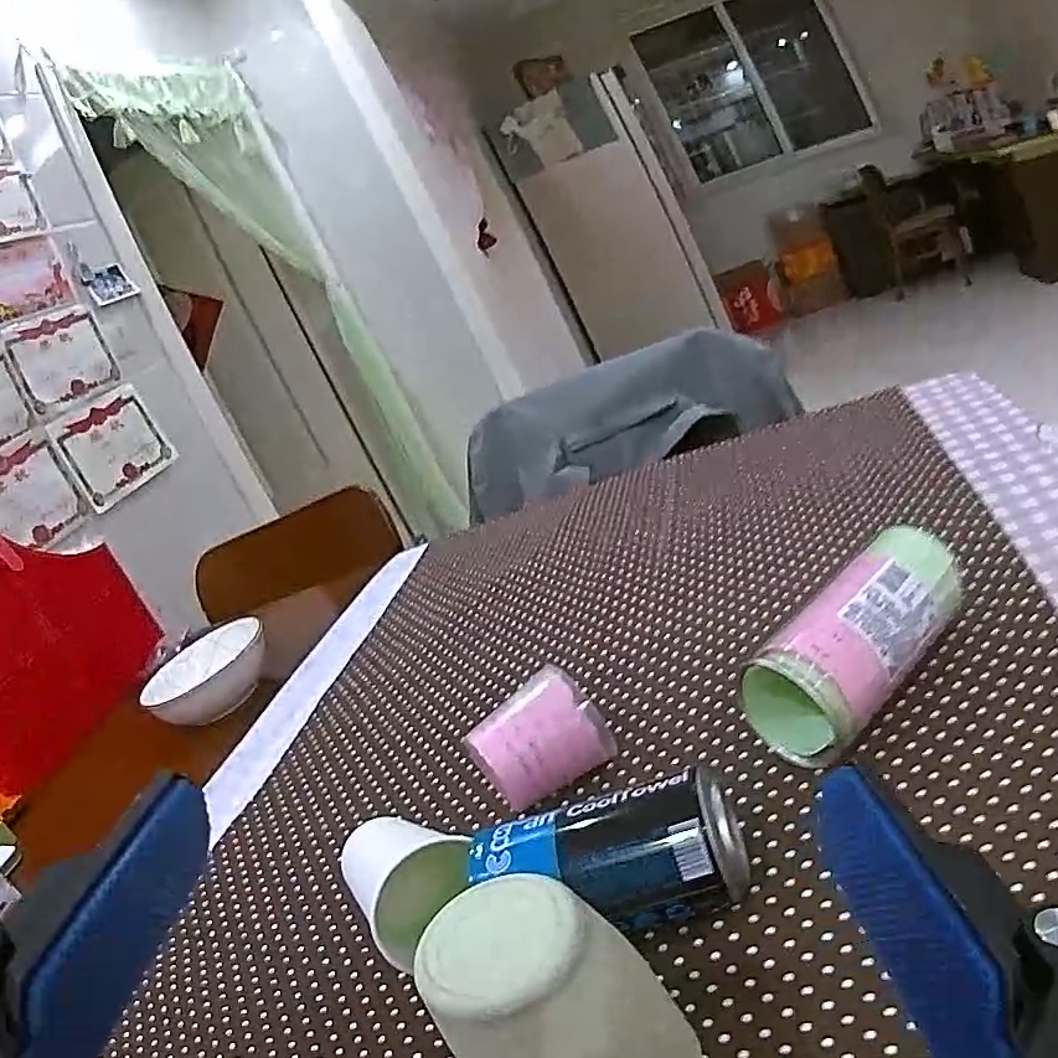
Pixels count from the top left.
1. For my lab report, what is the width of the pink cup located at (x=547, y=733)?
69 mm
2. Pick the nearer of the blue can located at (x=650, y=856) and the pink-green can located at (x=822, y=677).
The blue can
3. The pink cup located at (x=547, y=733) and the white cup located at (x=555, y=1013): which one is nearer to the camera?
The white cup
